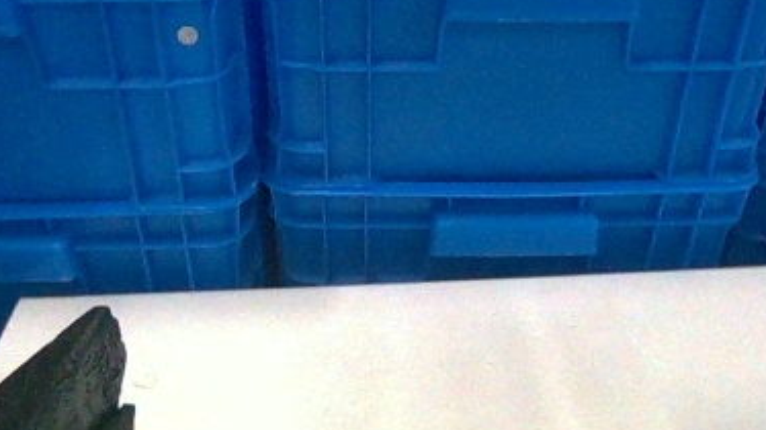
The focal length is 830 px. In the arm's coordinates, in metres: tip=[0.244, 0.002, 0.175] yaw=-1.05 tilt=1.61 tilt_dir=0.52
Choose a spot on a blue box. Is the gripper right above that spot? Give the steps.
Blue box: at (506, 46)
Going straight down, the gripper lands: below the image
Error right in the image: about 0.056 m
Error up in the image: about 0.361 m
Image right, in the arm's axes = (cos(yaw), sin(yaw)) = (cos(-1.05), sin(-1.05)) = (0.498, -0.867)
Image up, in the arm's axes = (-sin(yaw), cos(yaw)) = (0.867, 0.498)
Move = error right * image right + error up * image up = 0.056 * (0.498, -0.867) + 0.361 * (0.867, 0.498) = (0.341, 0.131) m
Goal = tip + move = (0.244, 0.002) + (0.341, 0.131) = (0.585, 0.133) m
Distance to move = sqrt(0.341^2 + 0.131^2) = 0.365 m
Lined up (within 0.02 m)? 0.365 >= 0.02, so no
